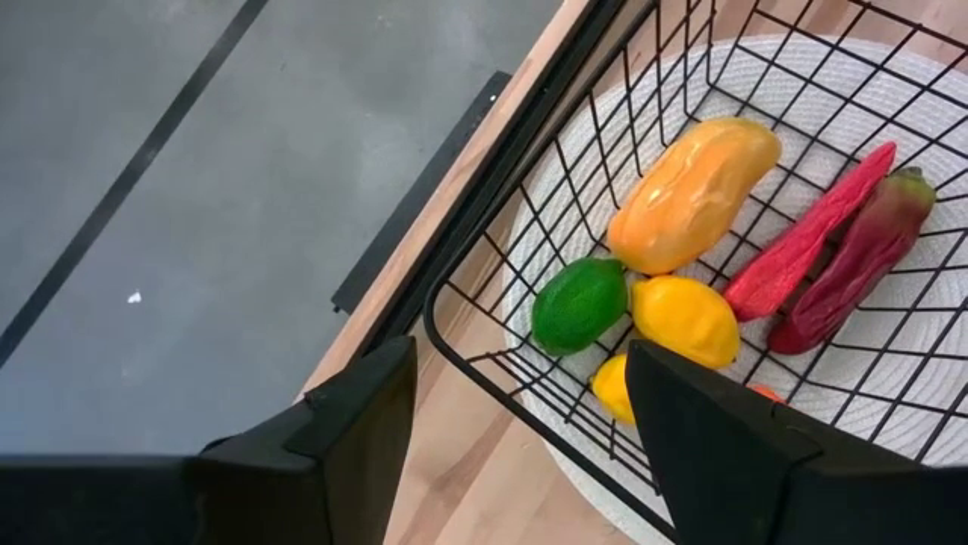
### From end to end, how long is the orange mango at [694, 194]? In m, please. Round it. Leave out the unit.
0.11

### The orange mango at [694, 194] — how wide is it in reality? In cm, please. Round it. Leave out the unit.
6

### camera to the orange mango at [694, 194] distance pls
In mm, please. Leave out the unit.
284

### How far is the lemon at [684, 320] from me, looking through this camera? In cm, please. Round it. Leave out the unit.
28

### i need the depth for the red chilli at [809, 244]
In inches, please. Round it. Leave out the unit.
12

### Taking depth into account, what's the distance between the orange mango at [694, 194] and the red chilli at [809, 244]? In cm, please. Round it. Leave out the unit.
8

